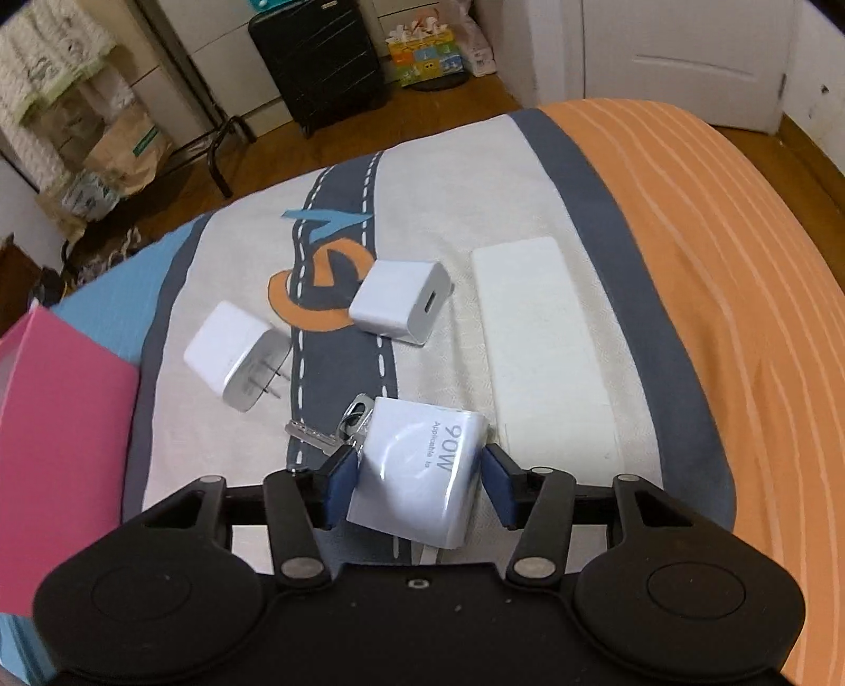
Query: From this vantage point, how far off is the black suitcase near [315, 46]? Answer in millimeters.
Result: About 939 mm
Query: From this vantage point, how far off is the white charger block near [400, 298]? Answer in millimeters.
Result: About 189 mm
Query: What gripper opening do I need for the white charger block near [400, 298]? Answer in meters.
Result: About 0.043 m
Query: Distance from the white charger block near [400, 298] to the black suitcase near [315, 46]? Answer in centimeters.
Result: About 130.2 cm
